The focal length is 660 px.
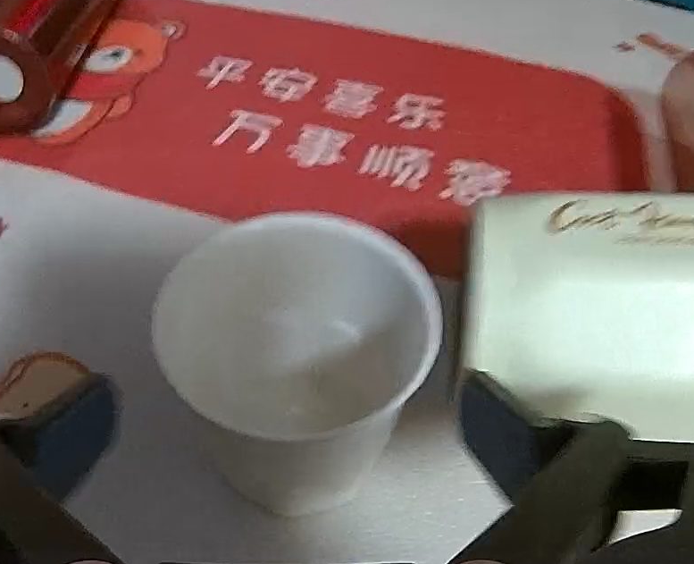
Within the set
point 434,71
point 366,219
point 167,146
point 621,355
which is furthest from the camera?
point 434,71

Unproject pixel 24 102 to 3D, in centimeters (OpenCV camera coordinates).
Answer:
(-15.0, -8.2, 27.7)

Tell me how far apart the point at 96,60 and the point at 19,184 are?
0.106 metres

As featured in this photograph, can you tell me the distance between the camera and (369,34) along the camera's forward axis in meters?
0.368

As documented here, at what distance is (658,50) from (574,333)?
31.2 cm

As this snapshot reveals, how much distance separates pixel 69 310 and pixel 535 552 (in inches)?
7.98

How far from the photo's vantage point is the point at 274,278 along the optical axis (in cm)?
17.4

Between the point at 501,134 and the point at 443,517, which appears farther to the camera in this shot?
the point at 501,134

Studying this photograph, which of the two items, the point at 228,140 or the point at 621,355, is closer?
the point at 621,355

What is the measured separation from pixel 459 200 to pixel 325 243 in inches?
4.74

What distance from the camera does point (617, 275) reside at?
156 millimetres

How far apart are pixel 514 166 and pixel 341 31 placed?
14.4 cm

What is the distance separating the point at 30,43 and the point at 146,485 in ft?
0.660

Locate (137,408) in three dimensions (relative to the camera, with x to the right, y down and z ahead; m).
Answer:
(-0.066, 0.041, 0.204)

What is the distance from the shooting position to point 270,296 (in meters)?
0.175

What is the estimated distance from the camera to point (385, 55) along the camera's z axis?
35.2 centimetres

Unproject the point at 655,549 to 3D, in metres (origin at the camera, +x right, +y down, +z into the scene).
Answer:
(0.033, 0.029, 0.061)

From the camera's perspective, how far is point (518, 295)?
6.30 inches

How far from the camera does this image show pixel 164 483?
0.189 m

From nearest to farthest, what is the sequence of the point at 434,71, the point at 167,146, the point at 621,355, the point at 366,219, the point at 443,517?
the point at 621,355
the point at 443,517
the point at 366,219
the point at 167,146
the point at 434,71

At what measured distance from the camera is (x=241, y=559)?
175 millimetres

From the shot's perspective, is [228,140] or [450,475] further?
[228,140]

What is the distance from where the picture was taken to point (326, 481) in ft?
0.527
